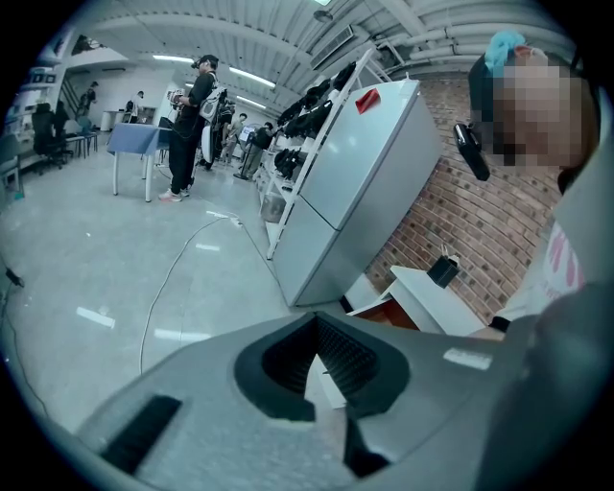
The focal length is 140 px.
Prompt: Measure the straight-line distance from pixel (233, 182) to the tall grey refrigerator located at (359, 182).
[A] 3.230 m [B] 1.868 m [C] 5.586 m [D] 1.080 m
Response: [A] 3.230 m

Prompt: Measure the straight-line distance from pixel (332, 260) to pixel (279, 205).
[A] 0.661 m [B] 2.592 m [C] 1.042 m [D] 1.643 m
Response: [C] 1.042 m

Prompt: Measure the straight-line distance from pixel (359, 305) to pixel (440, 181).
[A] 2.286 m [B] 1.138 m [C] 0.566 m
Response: [B] 1.138 m

